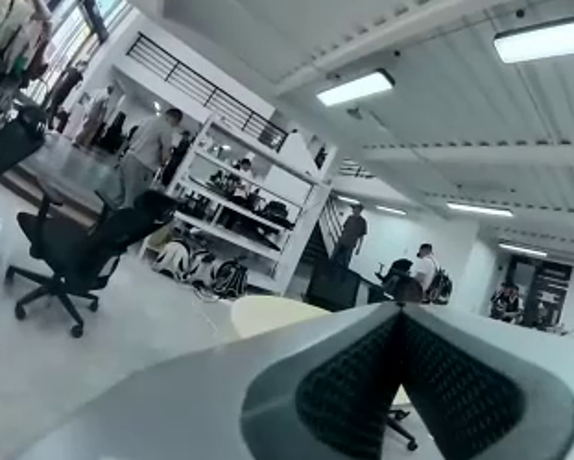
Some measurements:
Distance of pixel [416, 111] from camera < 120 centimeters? Nope.
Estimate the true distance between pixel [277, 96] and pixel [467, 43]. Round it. ~315 centimeters
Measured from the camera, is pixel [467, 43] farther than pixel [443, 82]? Nope.
